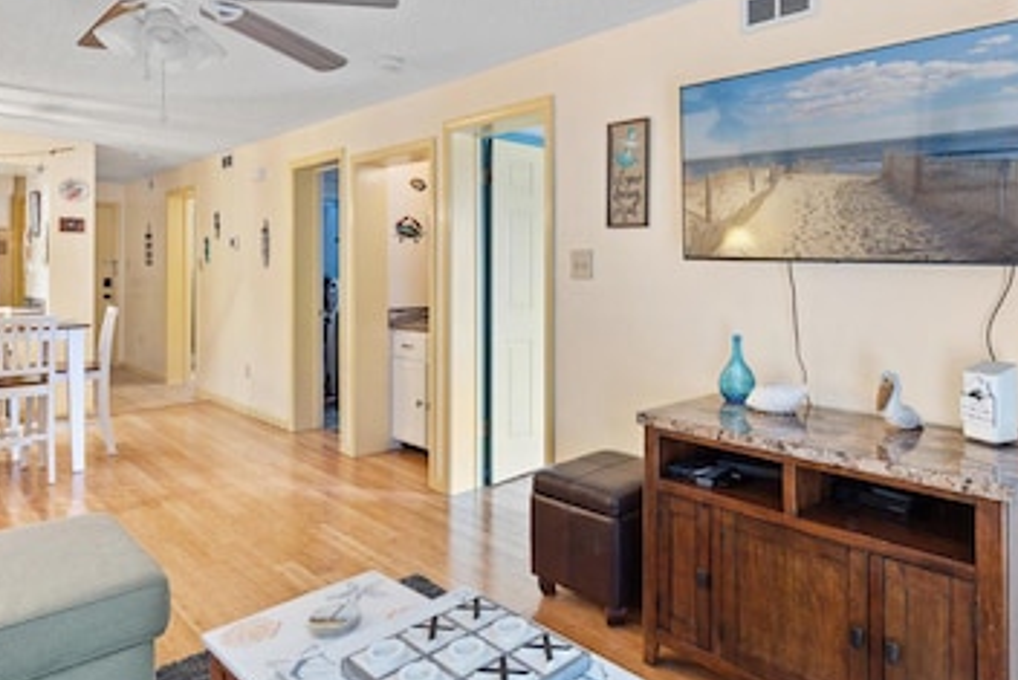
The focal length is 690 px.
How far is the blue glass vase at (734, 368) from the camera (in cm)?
242.2
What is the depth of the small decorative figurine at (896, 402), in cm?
209.4
